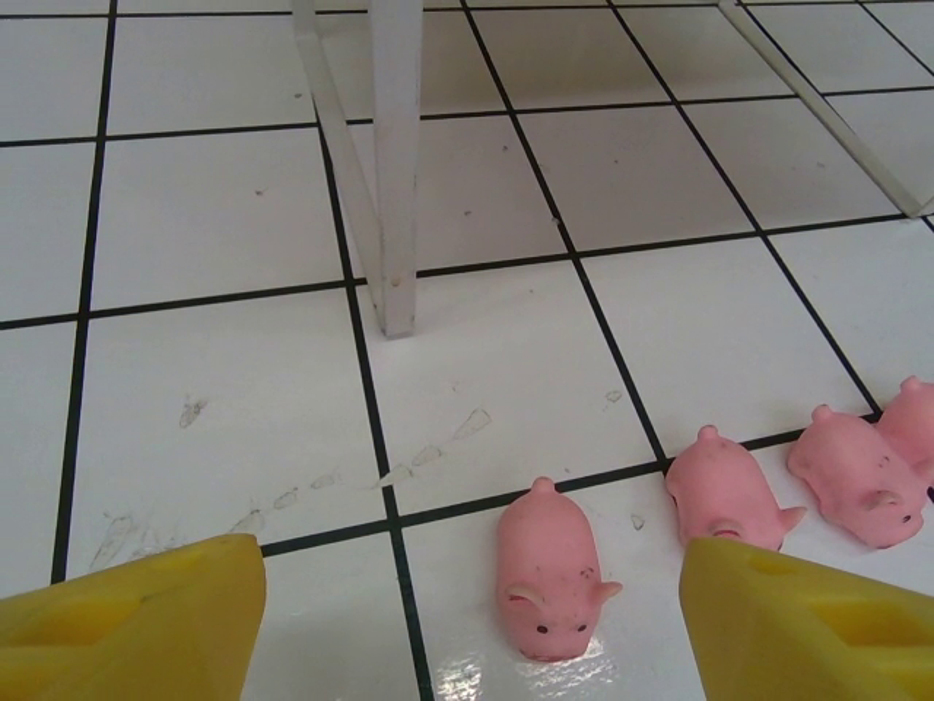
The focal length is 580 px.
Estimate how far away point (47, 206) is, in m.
0.240
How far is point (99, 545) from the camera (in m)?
0.175
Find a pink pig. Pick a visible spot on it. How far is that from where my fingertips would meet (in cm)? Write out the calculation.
Where the fingertips would meet: at (472, 564), depth ≈ 9.4 cm
Pink pig: at (552, 595), depth ≈ 15.9 cm
Forward = object depth − fingertip depth = 15.9 − 9.4 = 6.5 cm
Right of the fingertips ≈ 2.3 cm
Down from the fingertips ≈ 3.2 cm
Distance = √(forward² + right² + down²) = √(6.5² + 2.3² + 3.2²) = 7.6 cm
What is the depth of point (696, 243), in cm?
27.2
